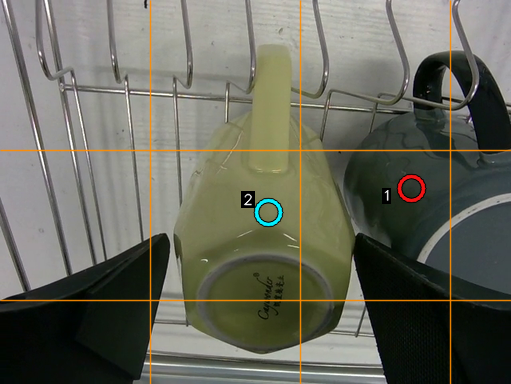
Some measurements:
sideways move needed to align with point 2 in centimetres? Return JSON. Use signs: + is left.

{"left_cm": -0.3}

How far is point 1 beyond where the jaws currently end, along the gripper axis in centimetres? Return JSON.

{"estimate_cm": 0.7}

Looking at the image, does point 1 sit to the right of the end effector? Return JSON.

{"estimate": true}

